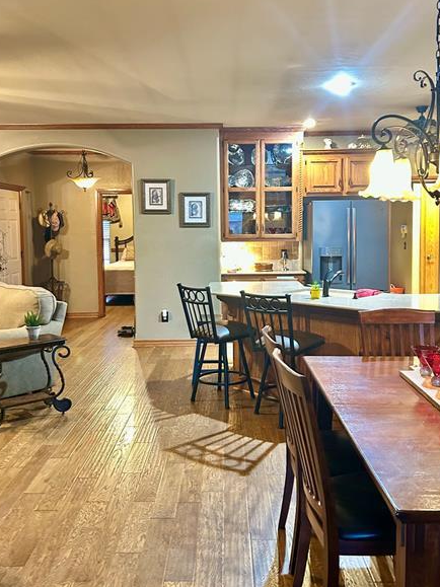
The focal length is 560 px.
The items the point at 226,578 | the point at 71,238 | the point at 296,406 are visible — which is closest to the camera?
the point at 296,406

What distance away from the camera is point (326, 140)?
21.7 ft

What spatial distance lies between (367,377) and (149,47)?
2.43 metres

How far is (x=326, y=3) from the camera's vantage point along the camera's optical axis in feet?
9.25

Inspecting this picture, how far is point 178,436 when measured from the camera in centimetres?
387

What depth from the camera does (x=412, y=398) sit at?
2167mm

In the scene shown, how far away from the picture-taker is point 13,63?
12.5 feet

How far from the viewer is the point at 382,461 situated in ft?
5.29

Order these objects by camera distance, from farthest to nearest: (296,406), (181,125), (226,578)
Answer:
(181,125), (226,578), (296,406)

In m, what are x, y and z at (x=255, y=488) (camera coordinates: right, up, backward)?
(0.20, -1.06, -3.12)

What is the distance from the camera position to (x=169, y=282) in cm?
653

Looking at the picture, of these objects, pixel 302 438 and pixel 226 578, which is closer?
pixel 302 438

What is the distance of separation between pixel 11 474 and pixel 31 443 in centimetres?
48

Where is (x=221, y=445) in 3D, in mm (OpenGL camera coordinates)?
(11, -982, -3708)

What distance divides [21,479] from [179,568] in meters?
1.29

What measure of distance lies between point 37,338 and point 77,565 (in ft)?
7.23

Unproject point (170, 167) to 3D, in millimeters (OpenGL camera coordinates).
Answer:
(-561, 1437, -6379)

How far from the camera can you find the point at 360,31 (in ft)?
10.6

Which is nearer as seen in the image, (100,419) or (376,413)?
(376,413)

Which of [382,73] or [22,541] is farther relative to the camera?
[382,73]

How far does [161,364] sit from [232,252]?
1.93 metres

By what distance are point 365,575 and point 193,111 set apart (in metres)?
4.42

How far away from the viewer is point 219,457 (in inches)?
139
